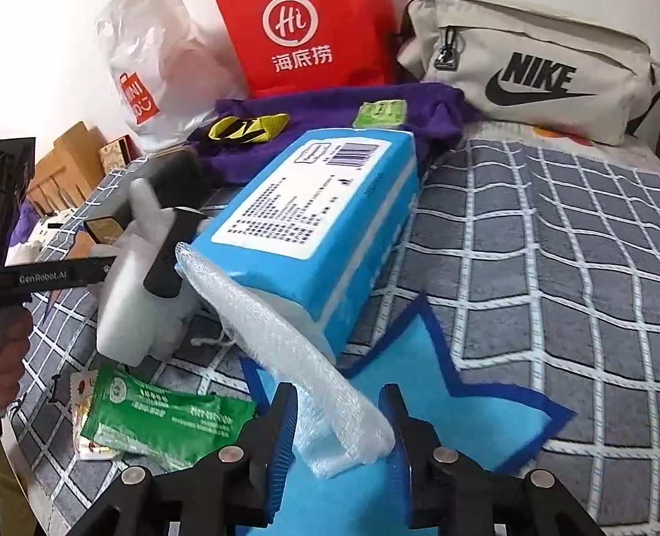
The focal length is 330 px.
(1) For this image, determine the depth of point x=141, y=99. Don't use digits.
Solution: Forty-three centimetres.
(2) Say the depth of point x=95, y=202. Don't use digits.
Solution: Forty-seven centimetres.
(3) Find the depth of point x=531, y=240. Don't use digits.
Solution: Eighteen centimetres.
